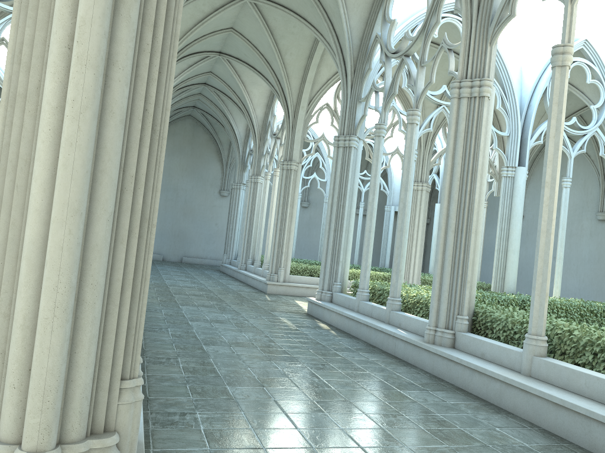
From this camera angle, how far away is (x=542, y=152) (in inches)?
928

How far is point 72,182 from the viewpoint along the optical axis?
6.77 ft

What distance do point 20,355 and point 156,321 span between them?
6.77m

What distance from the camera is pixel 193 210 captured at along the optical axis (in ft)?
91.3

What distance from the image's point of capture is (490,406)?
5662 mm

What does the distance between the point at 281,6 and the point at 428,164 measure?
24.6 feet

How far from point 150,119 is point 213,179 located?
26176 millimetres

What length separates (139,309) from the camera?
240cm

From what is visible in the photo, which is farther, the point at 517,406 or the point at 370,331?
the point at 370,331

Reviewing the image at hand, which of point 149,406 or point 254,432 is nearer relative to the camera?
point 254,432

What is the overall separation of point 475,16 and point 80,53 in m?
6.68

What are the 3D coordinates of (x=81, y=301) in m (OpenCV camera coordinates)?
(-0.91, 0.31, 2.15)

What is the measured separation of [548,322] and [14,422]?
576 cm

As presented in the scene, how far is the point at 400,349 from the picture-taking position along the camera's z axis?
780 centimetres

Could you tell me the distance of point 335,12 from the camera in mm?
11380

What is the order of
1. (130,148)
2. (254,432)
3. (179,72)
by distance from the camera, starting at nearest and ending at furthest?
(130,148) < (254,432) < (179,72)

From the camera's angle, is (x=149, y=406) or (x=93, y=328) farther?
(x=149, y=406)

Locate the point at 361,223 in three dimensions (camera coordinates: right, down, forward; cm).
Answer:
(294, -16, 2618)

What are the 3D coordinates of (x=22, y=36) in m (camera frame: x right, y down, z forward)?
(-1.20, -0.82, 2.25)

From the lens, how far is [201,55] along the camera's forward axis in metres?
17.1

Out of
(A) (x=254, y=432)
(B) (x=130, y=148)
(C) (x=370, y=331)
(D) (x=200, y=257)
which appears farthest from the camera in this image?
(D) (x=200, y=257)

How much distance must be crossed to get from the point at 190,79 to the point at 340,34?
9780mm

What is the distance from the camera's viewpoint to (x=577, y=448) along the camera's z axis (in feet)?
15.0
